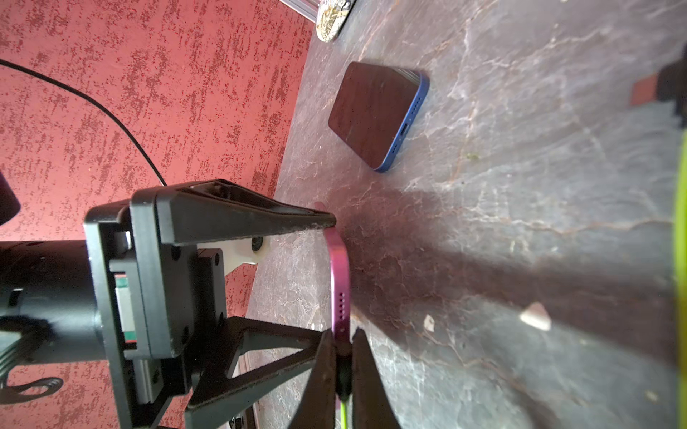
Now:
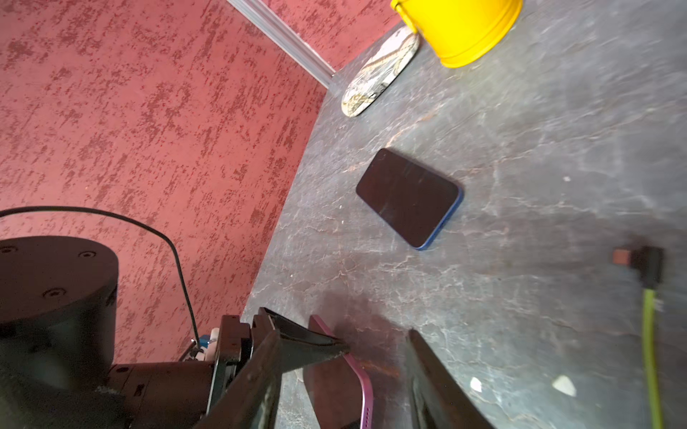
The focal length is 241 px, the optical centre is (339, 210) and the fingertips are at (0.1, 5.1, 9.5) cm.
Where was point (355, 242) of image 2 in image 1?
[329, 182]
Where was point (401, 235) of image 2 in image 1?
[363, 159]
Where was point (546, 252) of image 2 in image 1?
[525, 126]
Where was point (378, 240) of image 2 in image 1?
[347, 172]
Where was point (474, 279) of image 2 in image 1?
[435, 191]
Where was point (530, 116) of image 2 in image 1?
out of view
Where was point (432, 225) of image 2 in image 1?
[392, 136]
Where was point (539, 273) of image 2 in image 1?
[513, 160]
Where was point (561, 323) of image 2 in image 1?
[537, 226]
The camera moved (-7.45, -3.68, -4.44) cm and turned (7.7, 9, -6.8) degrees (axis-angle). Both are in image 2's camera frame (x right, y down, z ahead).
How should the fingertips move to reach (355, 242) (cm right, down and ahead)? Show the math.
Match in image 1: (329, 182)
Lens distortion: small
Corrected for the turn = (329, 182) rotated by (-7.7, -9, 6.8) degrees = (292, 211)
Shift in x = 292 − 355 = -63 px
Pixels from centre = 292 − 339 = -47 px
Depth = (focal length × move right − pixels from centre × move ahead) / shift = (241 × (-7.45) − (-47) × (-4.44)) / (-63) = (-1795.45 − 208.68) / (-63) = -2004.13 / (-63) = 31.8 cm
Right of the camera ≈ 2.1 cm
Down from the camera ≈ 4.0 cm
From the fingertips = (right, down, depth) − fingertips = (2.1, 4.0, 31.8) − (0.1, 5.1, 9.5) = (2.0, -1.1, 22.3) cm
Between the fingers? no
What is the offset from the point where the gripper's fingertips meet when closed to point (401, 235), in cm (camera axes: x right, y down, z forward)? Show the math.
Match in image 1: (363, 159)
Lens distortion: small
Corrected for the turn = (363, 159) rotated by (-7.7, -9, 6.8) degrees = (329, 193)
Shift in x = 329 − 401 = -72 px
Pixels from centre = 329 − 339 = -10 px
Depth = (focal length × move right − pixels from centre × move ahead) / shift = (241 × (-7.45) − (-10) × (-4.44)) / (-72) = (-1795.45 − 44.4) / (-72) = -1839.85 / (-72) = 25.6 cm
Right of the camera ≈ 6.6 cm
Down from the camera ≈ 2.5 cm
From the fingertips = (right, down, depth) − fingertips = (6.6, 2.5, 25.6) − (0.1, 5.1, 9.5) = (6.5, -2.6, 16.1) cm
Between the fingers? no
